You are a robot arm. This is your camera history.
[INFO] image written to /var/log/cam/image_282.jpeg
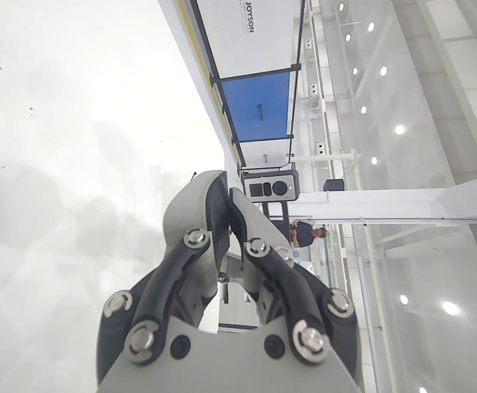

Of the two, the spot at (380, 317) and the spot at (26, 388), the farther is the spot at (380, 317).
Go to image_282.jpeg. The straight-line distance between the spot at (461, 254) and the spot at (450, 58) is 2.541 m.
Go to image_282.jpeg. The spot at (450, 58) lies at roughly 2.888 m from the camera.
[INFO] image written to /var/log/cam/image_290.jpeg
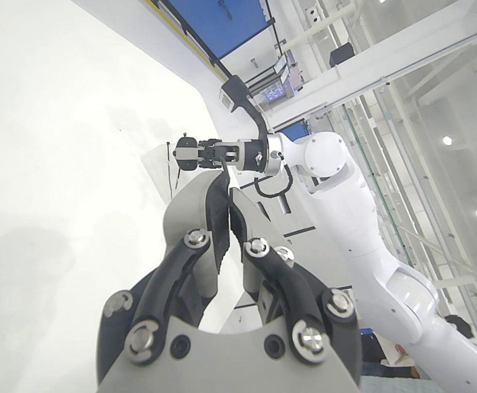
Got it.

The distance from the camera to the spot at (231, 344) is 0.062 m.
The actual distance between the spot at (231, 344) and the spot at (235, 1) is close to 2.932 m.
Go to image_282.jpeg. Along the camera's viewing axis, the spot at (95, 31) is 0.223 m out.
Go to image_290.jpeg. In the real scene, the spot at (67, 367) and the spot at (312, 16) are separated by 4.904 m, point to point.
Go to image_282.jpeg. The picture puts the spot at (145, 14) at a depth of 0.316 m.
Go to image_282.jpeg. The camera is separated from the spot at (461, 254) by 2.987 m.
